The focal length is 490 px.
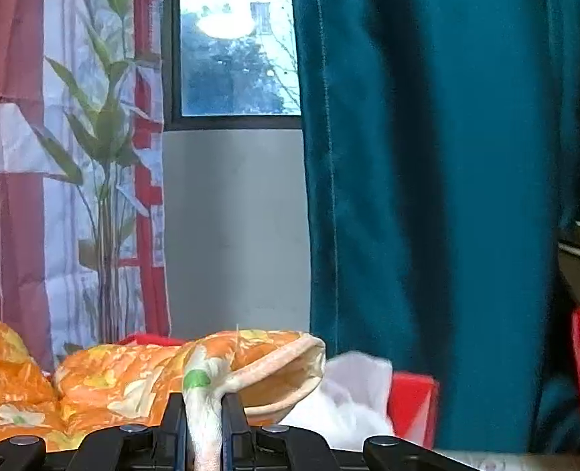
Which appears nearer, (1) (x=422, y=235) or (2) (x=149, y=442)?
(2) (x=149, y=442)

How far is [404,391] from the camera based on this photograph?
1.345ft

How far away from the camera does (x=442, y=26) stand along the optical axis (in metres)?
0.464

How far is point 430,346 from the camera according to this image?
1.785 ft

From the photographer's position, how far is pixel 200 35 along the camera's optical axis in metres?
2.237

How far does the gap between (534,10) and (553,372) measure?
0.474 meters

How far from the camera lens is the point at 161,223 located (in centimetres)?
118.5

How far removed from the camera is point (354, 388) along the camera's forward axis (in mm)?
373

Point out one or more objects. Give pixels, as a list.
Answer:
- cloth (107, 383)

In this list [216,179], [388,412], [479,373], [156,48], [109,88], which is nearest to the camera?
[388,412]

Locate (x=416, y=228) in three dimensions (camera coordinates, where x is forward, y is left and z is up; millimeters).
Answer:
(528, -136, 9)

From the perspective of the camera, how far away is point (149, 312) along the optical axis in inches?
45.00

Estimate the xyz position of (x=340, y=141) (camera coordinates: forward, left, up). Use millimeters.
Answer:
(549, -58, 104)

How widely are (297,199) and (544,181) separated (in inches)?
66.42

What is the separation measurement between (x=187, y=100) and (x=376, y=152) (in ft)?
6.186

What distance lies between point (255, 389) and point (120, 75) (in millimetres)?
1018

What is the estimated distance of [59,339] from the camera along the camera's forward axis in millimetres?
869

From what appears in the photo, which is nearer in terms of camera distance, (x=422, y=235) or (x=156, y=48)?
(x=422, y=235)
